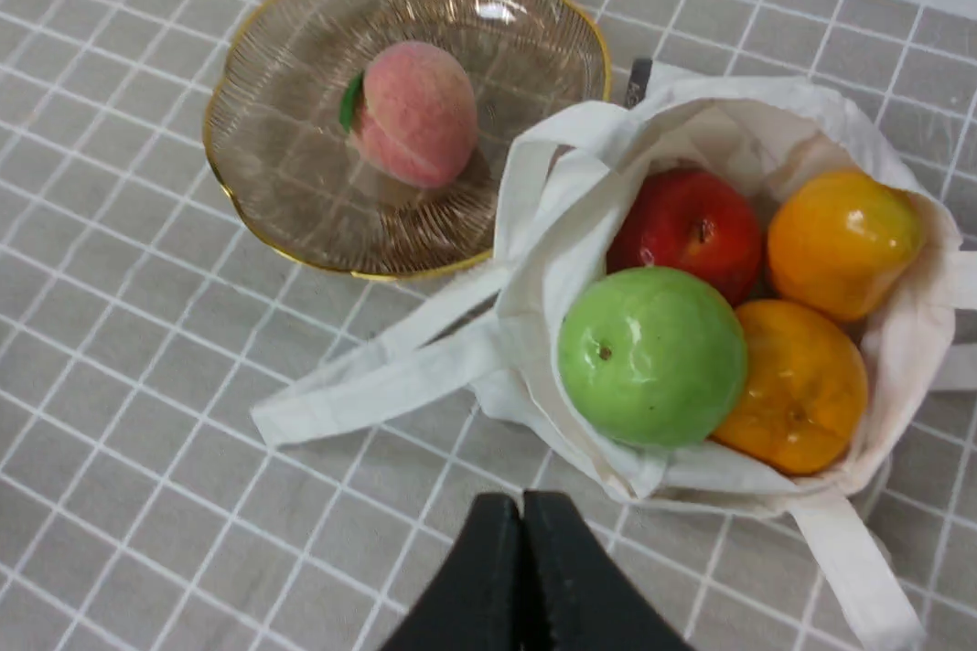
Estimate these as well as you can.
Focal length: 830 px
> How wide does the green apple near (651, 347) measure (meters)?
0.079
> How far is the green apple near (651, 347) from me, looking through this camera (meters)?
0.334
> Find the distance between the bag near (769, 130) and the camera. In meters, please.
0.380
